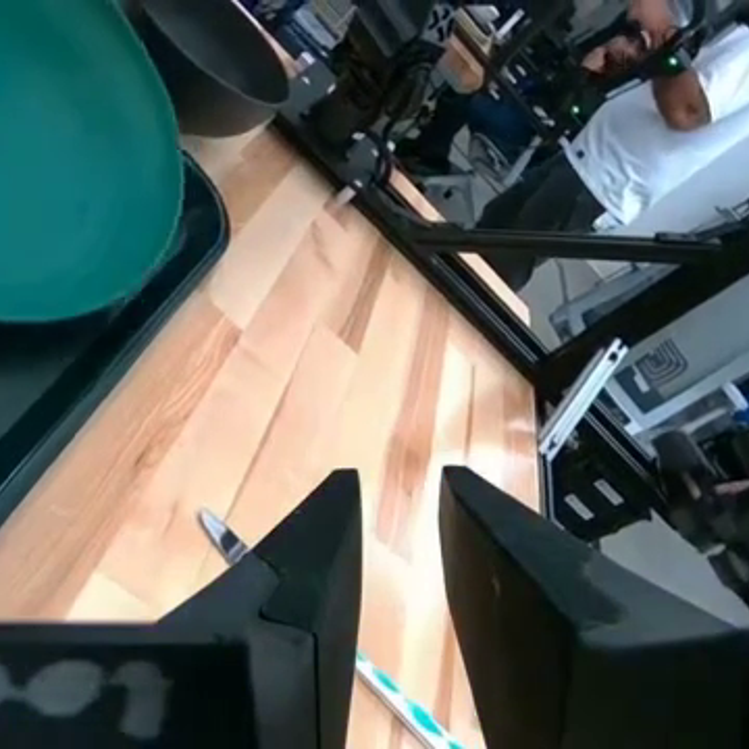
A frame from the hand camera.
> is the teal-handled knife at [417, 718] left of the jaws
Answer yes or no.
no
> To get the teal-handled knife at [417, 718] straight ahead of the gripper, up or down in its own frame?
down
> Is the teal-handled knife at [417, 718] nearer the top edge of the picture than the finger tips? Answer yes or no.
no
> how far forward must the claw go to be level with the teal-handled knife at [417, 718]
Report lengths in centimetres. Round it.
19 centimetres
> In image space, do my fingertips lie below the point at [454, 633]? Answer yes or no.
no
